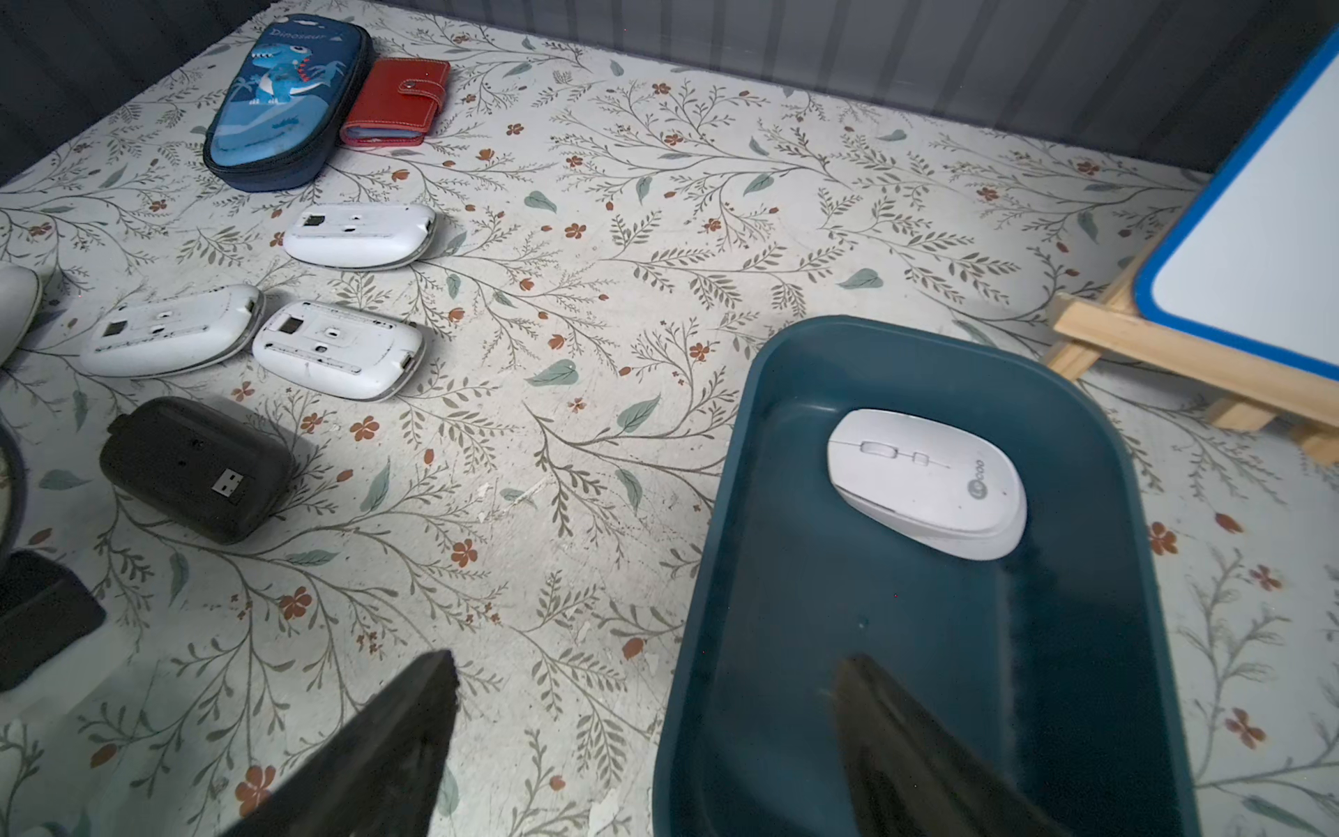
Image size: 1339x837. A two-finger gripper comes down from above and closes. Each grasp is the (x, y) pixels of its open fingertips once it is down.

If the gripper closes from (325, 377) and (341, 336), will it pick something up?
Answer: No

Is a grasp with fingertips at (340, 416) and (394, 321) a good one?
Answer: Yes

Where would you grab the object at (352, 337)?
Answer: [[312, 412], [381, 314]]

